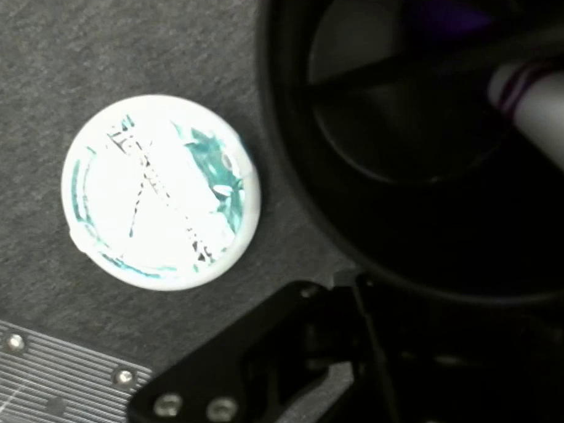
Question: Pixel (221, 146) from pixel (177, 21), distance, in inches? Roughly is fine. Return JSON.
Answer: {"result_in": 2}

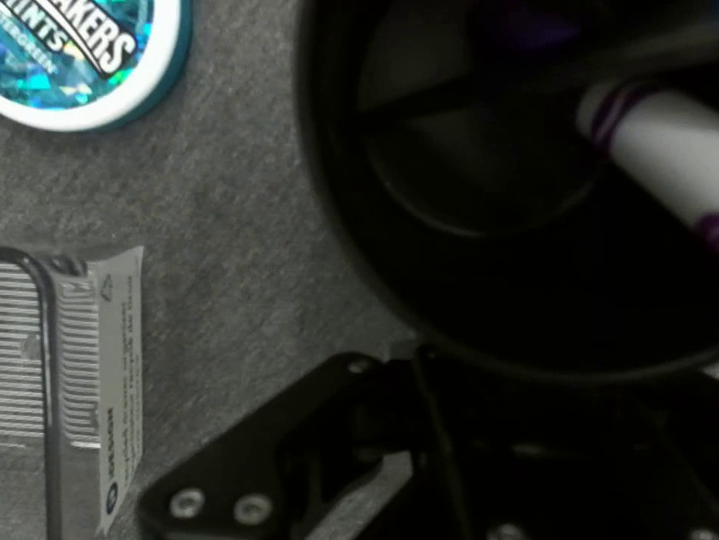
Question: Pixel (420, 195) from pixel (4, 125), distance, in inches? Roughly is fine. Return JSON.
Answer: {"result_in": 6}

